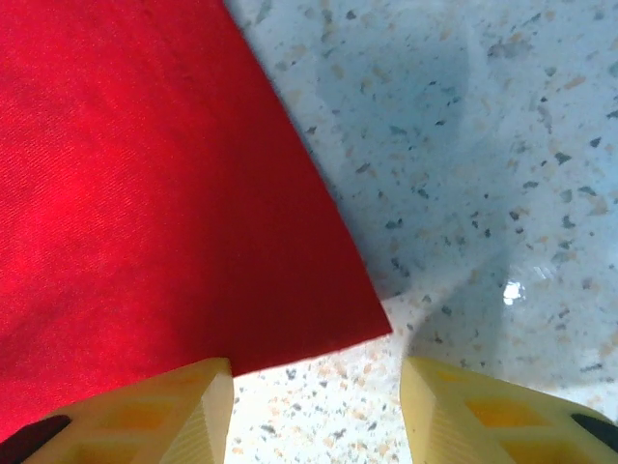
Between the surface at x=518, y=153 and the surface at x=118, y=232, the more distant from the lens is the surface at x=118, y=232.
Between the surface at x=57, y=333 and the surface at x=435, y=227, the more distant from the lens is the surface at x=57, y=333.
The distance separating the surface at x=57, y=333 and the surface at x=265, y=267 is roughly 6.8 centimetres.
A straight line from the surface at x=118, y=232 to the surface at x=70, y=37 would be 4.4 centimetres long.
